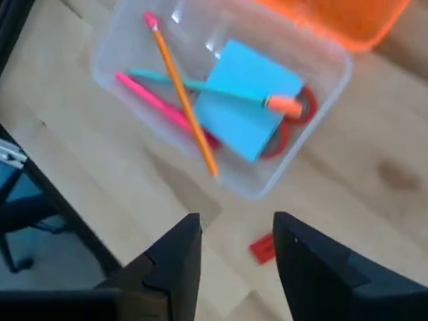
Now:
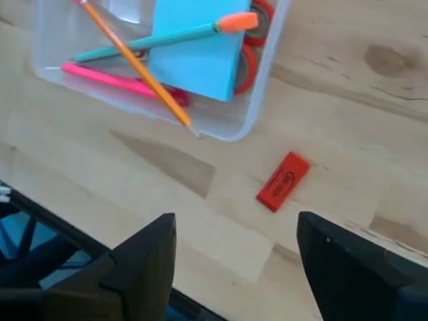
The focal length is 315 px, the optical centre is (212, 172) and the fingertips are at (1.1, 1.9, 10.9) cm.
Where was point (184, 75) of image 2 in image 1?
[224, 127]
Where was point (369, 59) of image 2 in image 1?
[381, 171]
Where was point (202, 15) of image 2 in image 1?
[256, 85]
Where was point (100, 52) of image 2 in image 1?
[155, 75]
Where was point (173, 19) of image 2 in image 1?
[230, 78]
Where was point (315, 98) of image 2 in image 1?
[329, 186]
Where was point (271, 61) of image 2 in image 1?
[302, 144]
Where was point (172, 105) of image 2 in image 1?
[205, 149]
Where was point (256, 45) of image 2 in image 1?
[293, 123]
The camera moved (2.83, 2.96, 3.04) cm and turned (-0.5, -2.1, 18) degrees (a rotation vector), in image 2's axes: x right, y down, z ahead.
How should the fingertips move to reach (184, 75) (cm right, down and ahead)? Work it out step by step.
Same point in image 1: (224, 127)
Lens distortion: small
Corrected for the turn = (224, 127) rotated by (0.5, 2.1, -18) degrees = (220, 121)
Parallax in y = 121 - 75 = 46 px
Pixels from centre = 121 - 172 = -51 px
Depth = (focal length * move down - pixels from centre * move ahead) / parallax = (315 * 2.96 - (-51) * 3.04) / 46 = (932.4 - (-155.04)) / 46 = 1087.44 / 46 = 23.6 cm
Right of the camera = (x - centre x) * depth / focal length = (184 - 212) * 23.6 / 315 = -2.1 cm
Down from the camera = (y - centre y) * depth / focal length = (75 - 172) * 23.6 / 315 = -7.3 cm
Offset = (right, down, depth) - fingertips = (-2.1, -7.3, 23.6) - (1.1, 1.9, 10.9) = (-3.2, -9.2, 12.7) cm
Between the fingers? no
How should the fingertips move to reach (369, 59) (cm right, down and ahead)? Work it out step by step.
Same point in image 1: (381, 171)
Lens distortion: small
Corrected for the turn = (381, 171) rotated by (0.5, 2.1, -18) degrees = (387, 113)
Parallax in y = 113 - 59 = 54 px
Pixels from centre = 113 - 172 = -59 px
Depth = (focal length * move down - pixels from centre * move ahead) / parallax = (315 * 2.96 - (-59) * 3.04) / 54 = (932.4 - (-179.36)) / 54 = 1111.76 / 54 = 20.6 cm
Right of the camera ≈ 10.4 cm
Down from the camera ≈ -7.5 cm
Offset = (right, down, depth) - fingertips = (10.4, -7.5, 20.6) - (1.1, 1.9, 10.9) = (9.3, -9.4, 9.7) cm
Between the fingers? no
